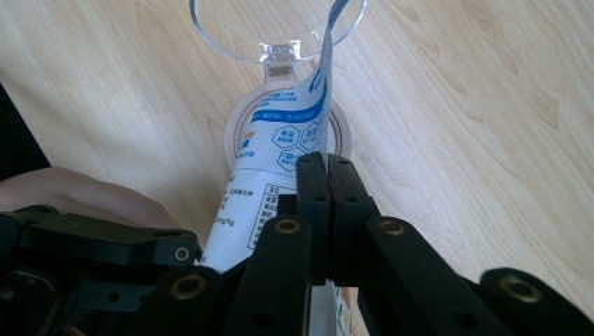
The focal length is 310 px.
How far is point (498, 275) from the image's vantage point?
0.197 feet

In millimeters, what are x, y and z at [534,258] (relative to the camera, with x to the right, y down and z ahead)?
(228, 87, 290)

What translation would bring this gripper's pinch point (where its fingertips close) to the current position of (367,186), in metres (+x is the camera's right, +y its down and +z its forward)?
(0.057, 0.011, 0.171)

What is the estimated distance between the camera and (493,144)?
29.4cm

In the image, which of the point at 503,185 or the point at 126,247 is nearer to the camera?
the point at 126,247

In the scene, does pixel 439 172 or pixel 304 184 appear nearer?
pixel 304 184

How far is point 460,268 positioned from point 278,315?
29.2cm

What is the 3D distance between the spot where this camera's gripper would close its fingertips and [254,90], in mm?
100

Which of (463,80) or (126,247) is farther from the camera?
(463,80)

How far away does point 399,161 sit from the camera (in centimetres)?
28.7

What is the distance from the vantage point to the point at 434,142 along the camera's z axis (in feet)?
0.952

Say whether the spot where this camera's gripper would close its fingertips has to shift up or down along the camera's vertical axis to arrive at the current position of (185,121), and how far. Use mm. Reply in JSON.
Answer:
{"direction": "up", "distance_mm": 49}

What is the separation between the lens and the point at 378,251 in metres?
0.067

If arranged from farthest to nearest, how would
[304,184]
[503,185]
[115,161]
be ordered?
[503,185] → [115,161] → [304,184]

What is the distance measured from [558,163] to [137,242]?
0.368 meters

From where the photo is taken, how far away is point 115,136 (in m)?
0.272

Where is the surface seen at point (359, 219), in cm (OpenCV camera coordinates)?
(1.7, 1.4, 8.2)

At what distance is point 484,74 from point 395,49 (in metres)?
0.092

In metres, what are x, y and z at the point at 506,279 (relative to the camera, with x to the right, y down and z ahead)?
(0.041, 0.022, 0.059)

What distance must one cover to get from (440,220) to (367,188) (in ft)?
0.250

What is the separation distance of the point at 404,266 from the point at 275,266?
2.6cm

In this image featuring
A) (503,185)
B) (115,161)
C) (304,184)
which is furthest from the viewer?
(503,185)

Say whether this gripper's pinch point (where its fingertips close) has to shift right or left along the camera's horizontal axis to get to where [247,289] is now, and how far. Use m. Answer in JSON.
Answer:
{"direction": "left", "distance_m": 0.018}

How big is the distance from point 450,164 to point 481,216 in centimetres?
5.7

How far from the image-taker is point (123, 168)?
0.888ft

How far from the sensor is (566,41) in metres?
0.305

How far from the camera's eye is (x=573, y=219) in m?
0.295
